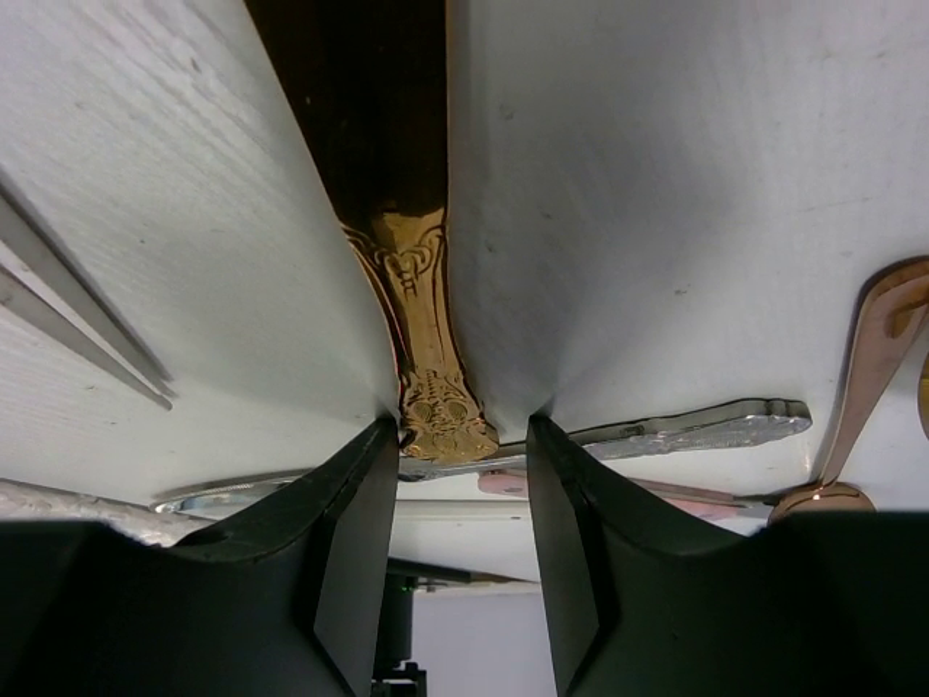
Pretend the robot grabs the copper-coloured utensil near (871, 349) and brings it to the silver utensil near (698, 426). Does the gripper carry it left or right in the frame?
Answer: left
With the ornate gold utensil handle near (421, 312) as reference, answer right or left: where is the silver utensil near (698, 426) in the image?
Answer: right
in terms of distance from the camera, is the silver utensil near (698, 426) farther or closer than the ornate gold utensil handle near (421, 312)?
Answer: farther
As seen in the frame, should the ornate gold utensil handle near (421, 312) be carried up or down to reach the silver utensil near (698, 426)?
Answer: down
